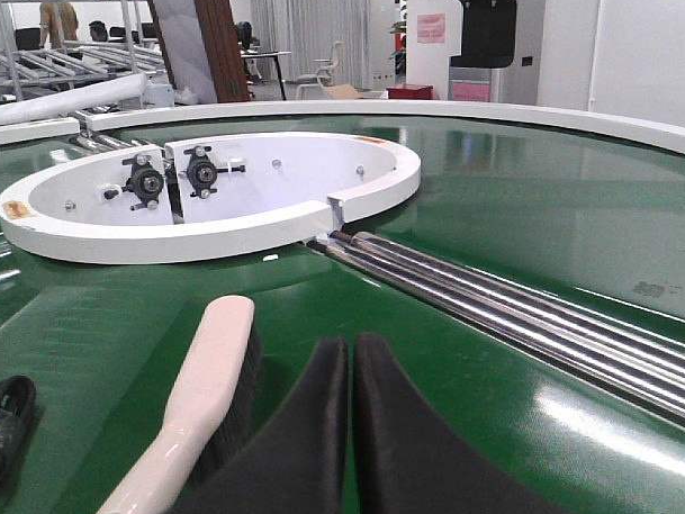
Judging by eye, pixel [55, 141] is 137 cm from the camera.
Along the camera's viewing axis, the broom at [205, 391] is 27 cm out.
The distance from the camera to pixel [117, 239] is 62 cm.
Pixel [591, 305] lies at a distance from the broom at [205, 391] of about 38 cm.
The camera is separated from pixel [394, 330] by 48 cm.
The distance from the camera to pixel [53, 182] comes out to 87 cm.
